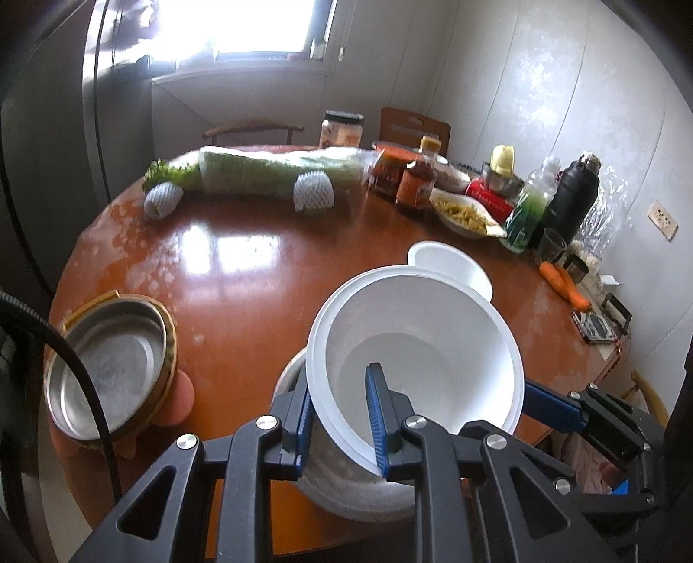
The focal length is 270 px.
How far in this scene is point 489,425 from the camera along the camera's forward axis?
0.265 feet

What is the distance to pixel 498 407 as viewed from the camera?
10.9cm

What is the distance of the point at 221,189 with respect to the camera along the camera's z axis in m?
0.382

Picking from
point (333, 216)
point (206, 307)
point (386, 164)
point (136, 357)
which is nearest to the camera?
point (136, 357)

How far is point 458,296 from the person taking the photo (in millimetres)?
138

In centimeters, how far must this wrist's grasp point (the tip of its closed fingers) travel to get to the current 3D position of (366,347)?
2.5

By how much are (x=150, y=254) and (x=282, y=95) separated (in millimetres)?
1191

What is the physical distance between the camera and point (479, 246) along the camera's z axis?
17.98 inches

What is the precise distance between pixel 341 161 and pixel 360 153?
0.041m

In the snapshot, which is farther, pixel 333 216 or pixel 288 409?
pixel 333 216

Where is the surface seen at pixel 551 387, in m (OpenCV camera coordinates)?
(0.279, 0.114, 0.263)

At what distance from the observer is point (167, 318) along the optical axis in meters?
0.189

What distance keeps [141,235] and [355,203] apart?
369mm

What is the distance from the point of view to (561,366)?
0.290m

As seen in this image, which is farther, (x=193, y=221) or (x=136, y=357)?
(x=193, y=221)

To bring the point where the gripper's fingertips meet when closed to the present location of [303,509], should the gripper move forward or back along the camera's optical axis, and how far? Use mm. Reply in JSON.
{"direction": "forward", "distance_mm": 20}

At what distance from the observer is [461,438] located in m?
0.074

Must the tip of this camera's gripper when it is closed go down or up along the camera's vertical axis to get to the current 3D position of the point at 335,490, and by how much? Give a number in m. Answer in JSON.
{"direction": "down", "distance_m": 0.091}

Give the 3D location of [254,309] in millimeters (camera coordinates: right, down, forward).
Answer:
(-92, 7, 263)

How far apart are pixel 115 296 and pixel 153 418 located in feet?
0.419

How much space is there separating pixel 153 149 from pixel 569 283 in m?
1.665

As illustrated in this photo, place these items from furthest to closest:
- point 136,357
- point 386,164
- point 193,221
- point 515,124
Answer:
1. point 515,124
2. point 386,164
3. point 193,221
4. point 136,357

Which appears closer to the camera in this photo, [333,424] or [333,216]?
[333,424]

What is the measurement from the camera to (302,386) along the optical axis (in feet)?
0.333

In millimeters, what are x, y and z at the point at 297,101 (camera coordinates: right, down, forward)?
(-234, -1009, 1043)

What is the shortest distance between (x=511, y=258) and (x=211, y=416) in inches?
21.91

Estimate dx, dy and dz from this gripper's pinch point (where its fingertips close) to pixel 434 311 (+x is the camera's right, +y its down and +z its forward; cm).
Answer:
(5.3, -3.0, 1.8)
